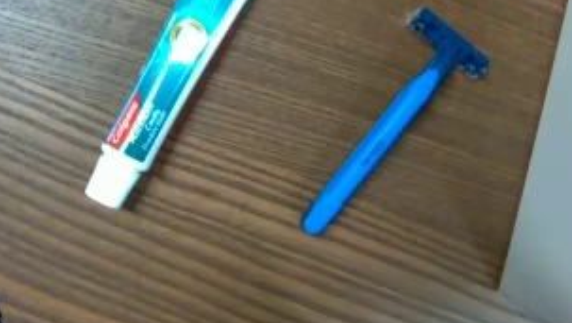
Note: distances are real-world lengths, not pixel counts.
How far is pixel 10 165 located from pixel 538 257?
0.749 ft

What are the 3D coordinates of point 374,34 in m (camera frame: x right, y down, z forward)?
(0.041, -0.058, 0.275)

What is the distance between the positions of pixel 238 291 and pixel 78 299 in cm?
6.9

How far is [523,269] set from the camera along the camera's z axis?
276 mm

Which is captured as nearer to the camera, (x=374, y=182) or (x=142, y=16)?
(x=142, y=16)

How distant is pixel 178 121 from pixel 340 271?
9.9 centimetres

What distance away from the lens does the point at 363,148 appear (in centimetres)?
26.9

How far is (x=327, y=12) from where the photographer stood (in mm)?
271

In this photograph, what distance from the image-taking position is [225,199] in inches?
10.79

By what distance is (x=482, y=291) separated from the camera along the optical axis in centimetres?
29.4

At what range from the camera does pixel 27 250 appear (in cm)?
26.5

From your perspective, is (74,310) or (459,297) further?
(459,297)

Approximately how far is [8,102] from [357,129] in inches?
5.94

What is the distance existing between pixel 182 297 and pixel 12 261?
0.073 metres

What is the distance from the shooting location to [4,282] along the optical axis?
0.266 metres

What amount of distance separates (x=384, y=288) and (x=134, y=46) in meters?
0.156

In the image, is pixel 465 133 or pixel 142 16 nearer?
pixel 142 16

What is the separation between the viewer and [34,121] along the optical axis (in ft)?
0.854

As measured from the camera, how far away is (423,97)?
266mm

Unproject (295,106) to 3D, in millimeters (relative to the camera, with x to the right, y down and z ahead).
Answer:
(4, -25, 274)

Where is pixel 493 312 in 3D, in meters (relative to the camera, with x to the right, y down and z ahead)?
(0.099, 0.071, 0.296)
